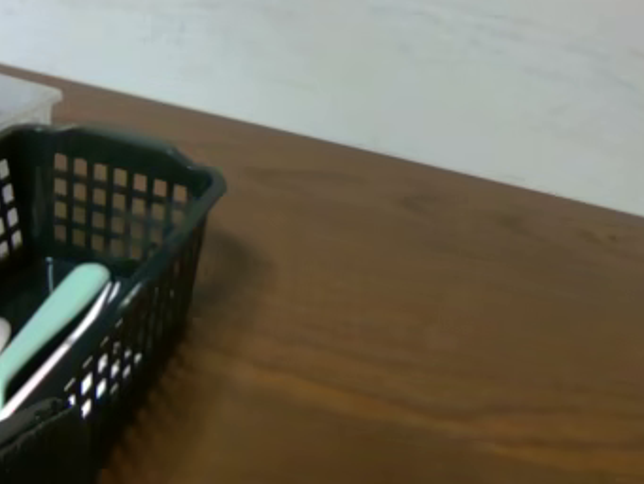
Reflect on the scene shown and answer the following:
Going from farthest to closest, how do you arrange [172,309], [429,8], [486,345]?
1. [429,8]
2. [486,345]
3. [172,309]

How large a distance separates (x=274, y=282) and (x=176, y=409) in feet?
0.397

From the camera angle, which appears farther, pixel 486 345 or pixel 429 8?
pixel 429 8

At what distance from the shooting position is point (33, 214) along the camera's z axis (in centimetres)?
36.8

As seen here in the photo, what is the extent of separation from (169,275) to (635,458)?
26.7 centimetres

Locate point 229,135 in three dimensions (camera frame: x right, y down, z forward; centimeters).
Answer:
(-8.7, -10.2, 59.2)

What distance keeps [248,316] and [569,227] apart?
1.053 ft

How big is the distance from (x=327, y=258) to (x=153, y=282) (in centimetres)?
18.4

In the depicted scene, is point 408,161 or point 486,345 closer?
point 486,345

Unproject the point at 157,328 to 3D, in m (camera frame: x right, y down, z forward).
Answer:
(-0.082, 0.043, 0.316)

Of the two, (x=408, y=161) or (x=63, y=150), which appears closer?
(x=63, y=150)

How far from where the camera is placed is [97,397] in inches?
10.24

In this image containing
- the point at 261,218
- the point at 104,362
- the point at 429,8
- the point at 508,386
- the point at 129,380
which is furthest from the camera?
the point at 429,8

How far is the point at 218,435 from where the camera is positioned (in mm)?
301

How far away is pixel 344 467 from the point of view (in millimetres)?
295

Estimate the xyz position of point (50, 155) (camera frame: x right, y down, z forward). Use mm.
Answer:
(-151, -48, 352)

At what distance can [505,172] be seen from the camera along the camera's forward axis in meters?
0.591

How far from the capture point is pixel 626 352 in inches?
15.79

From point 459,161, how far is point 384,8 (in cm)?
16.2

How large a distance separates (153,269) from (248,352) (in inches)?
3.99

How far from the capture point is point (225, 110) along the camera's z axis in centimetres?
61.6

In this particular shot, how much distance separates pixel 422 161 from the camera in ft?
1.978

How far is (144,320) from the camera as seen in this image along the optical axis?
0.945ft
